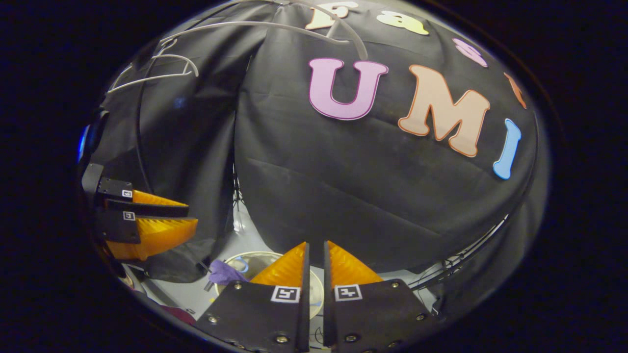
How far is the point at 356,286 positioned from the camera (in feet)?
0.20

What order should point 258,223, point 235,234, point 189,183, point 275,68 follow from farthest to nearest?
point 235,234 > point 258,223 > point 189,183 > point 275,68

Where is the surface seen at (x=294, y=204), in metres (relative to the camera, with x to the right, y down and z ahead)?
(-0.097, 0.126, 0.716)

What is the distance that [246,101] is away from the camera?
54.7 cm

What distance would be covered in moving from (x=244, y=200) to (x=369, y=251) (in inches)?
30.70

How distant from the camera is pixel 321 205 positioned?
2.170 feet

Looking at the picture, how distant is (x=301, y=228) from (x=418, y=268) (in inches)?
36.20

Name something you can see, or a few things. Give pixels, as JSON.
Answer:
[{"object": "garment", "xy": [223, 272]}]

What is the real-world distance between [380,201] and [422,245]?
1.268 ft

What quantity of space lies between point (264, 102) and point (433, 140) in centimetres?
63.7

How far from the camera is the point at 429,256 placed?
1.931 feet

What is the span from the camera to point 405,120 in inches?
15.46

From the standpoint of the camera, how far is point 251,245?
1.03 metres

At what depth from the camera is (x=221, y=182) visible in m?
0.66

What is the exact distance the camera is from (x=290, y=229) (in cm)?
82.4

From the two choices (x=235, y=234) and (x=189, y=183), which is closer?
(x=189, y=183)

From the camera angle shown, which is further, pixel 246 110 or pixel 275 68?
pixel 246 110

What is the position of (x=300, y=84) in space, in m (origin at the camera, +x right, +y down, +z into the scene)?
(-0.053, -0.395, 0.468)
